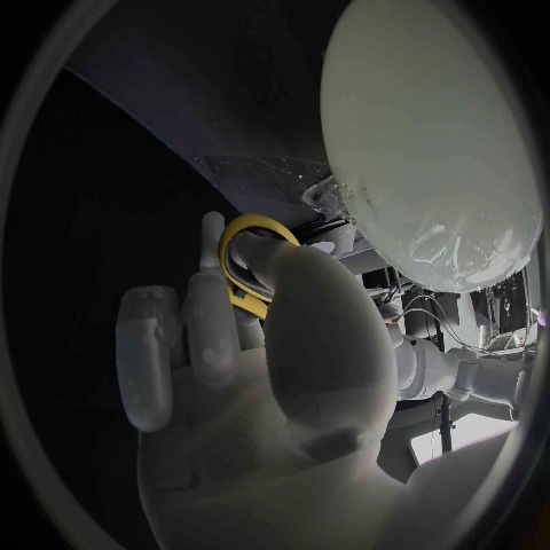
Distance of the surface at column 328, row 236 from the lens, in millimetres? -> Roughly 315 mm from the viewpoint.
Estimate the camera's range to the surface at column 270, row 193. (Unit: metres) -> Close to 0.205 m.
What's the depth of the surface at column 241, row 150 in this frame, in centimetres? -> Roughly 15.6 cm.
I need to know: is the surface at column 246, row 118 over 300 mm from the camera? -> no
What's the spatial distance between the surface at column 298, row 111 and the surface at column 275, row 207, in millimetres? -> Roughly 133 mm in a straight line.
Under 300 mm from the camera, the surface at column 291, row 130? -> yes
